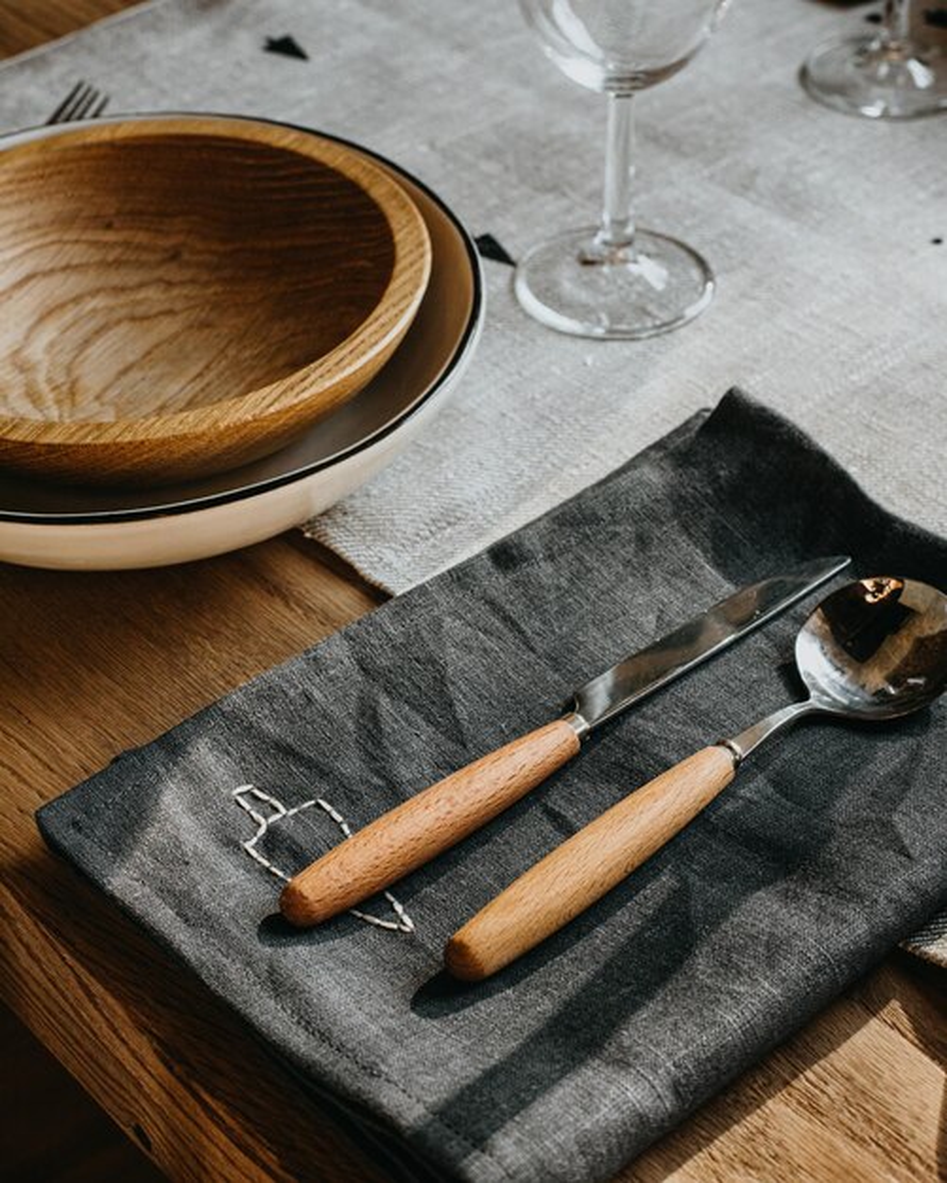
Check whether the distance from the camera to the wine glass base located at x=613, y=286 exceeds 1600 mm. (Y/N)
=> N.
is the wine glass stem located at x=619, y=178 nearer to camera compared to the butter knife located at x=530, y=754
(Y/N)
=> N.
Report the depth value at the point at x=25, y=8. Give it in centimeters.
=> About 107.2 cm.
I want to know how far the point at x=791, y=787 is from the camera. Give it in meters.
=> About 0.644 m.
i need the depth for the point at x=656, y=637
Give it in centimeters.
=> About 68.7 cm.
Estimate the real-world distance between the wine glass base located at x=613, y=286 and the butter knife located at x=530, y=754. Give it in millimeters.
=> About 268 mm.
